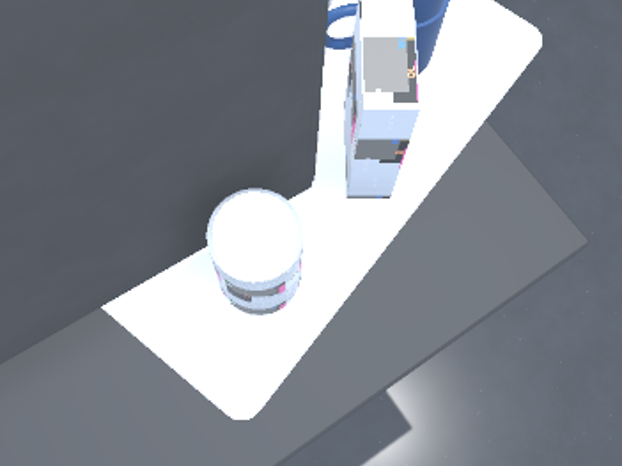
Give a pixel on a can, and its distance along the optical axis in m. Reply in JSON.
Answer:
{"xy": [257, 250], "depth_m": 0.614}

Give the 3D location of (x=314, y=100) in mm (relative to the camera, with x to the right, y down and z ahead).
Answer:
(2, -86, 584)

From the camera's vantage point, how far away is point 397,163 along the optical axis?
0.67m

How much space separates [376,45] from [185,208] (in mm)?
173

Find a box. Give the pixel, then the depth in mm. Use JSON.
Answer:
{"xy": [380, 93], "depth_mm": 580}

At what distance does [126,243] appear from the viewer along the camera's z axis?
62.6cm

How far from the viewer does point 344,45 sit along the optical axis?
764 millimetres

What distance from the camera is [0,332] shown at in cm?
64.2

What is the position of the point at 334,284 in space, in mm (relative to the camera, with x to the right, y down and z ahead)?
(18, 40, 734)

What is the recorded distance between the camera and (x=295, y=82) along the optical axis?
540 mm

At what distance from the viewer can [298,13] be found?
461 millimetres

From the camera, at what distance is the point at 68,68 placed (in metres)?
0.38

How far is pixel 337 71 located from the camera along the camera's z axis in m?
0.79
